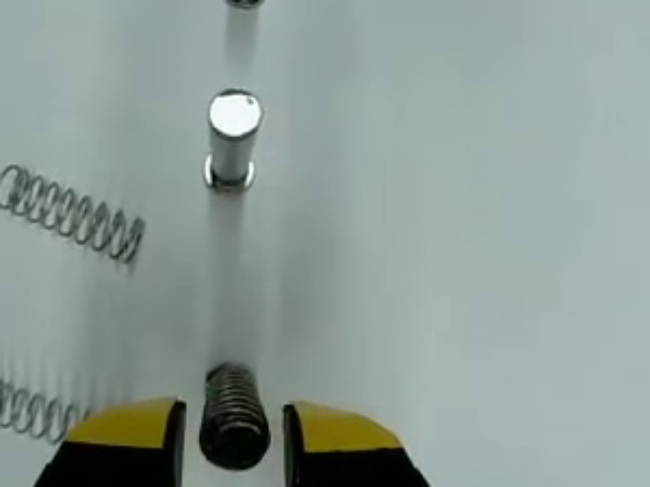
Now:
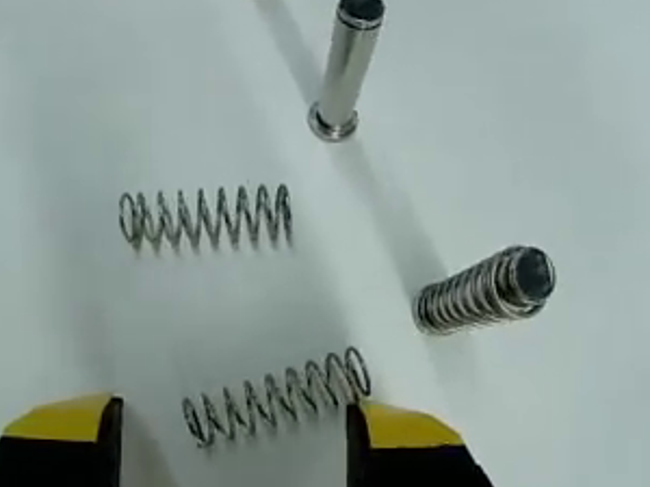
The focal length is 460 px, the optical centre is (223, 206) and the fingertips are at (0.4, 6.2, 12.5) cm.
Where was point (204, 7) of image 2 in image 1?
[180, 0]
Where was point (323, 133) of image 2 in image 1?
[212, 180]
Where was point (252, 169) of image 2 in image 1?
[130, 188]
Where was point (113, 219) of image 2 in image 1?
out of view
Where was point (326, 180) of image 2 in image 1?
[193, 224]
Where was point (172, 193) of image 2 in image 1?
[48, 183]
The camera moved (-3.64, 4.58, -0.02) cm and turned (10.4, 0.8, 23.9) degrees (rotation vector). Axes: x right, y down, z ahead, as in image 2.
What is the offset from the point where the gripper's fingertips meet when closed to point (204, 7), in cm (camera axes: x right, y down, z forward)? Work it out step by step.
Same point in image 1: (180, 0)
Lens distortion: large, but it has little effect on this depth
Corrected for the turn = (180, 0) rotated by (-10.4, -0.8, -23.9) degrees = (117, 125)
Disparity in y = 125 - 7 = 118 px
Pixels from centre = 125 - 206 = -81 px
Depth = (focal length × move down - pixels from centre × move ahead) / disparity = (460 × 4.58 - (-81) × (-0.02)) / 118 = (2106.8 - 1.62) / 118 = 2105.18 / 118 = 17.8 cm
Right of the camera ≈ -0.8 cm
Down from the camera ≈ -8.3 cm
Offset = (right, down, depth) - fingertips = (-0.8, -8.3, 17.8) - (0.4, 6.2, 12.5) = (-1.2, -14.5, 5.3) cm
If I closed now, would that point be between the fingertips? no
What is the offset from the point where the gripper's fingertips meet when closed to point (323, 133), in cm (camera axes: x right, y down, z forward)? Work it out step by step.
Same point in image 1: (212, 180)
Lens distortion: small
Corrected for the turn = (212, 180) rotated by (-10.4, -0.8, -23.9) degrees = (213, 270)
Disparity in y = 270 - 133 = 137 px
Pixels from centre = 270 - 206 = 64 px
Depth = (focal length × move down - pixels from centre × move ahead) / disparity = (460 × 4.58 - 64 × (-0.02)) / 137 = (2106.8 - (-1.28)) / 137 = 2108.08 / 137 = 15.4 cm
Right of the camera ≈ 3.5 cm
Down from the camera ≈ -2.5 cm
Offset = (right, down, depth) - fingertips = (3.5, -2.5, 15.4) - (0.4, 6.2, 12.5) = (3.1, -8.7, 2.9) cm
If I closed now, would that point be between the fingertips? no
